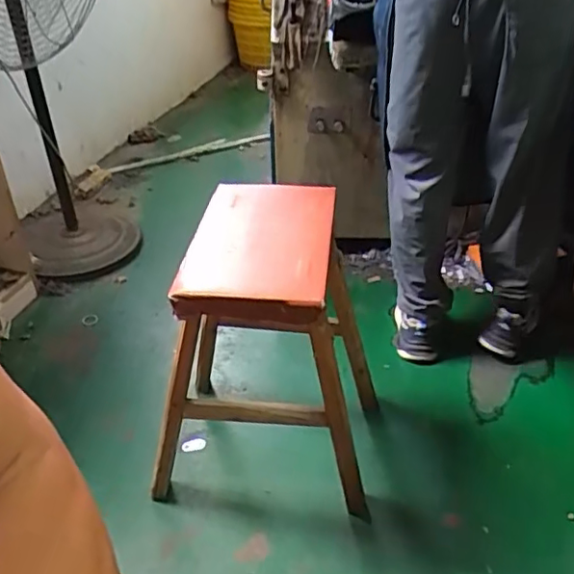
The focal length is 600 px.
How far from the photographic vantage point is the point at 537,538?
1.098 meters

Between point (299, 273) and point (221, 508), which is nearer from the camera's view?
point (299, 273)

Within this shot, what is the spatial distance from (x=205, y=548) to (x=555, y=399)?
86.0 centimetres

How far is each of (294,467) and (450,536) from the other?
31.7cm

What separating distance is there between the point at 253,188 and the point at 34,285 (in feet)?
3.109

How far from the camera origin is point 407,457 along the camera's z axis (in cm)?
125.1

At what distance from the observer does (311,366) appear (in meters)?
1.431

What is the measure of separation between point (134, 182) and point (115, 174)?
4.31 inches

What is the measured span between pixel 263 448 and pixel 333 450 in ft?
0.556

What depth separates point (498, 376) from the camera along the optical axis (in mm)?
1433

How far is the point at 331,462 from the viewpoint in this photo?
1152 mm

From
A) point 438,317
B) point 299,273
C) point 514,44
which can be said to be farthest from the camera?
point 438,317

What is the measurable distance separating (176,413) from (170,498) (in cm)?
20.2

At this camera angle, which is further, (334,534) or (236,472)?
(236,472)

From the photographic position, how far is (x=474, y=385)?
4.598 ft

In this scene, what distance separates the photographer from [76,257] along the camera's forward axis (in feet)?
6.150

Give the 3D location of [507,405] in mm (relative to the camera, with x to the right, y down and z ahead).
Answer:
(502, 271, 1368)

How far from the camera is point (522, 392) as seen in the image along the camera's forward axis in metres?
1.411

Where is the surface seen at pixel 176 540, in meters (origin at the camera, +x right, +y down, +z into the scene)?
(-0.202, 0.465, 1.099)

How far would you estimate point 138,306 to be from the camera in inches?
68.17

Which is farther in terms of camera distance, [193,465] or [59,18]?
[59,18]

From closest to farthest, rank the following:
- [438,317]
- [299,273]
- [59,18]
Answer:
[299,273] → [438,317] → [59,18]

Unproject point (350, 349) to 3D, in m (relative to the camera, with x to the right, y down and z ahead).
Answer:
(0.135, 0.132, 1.278)
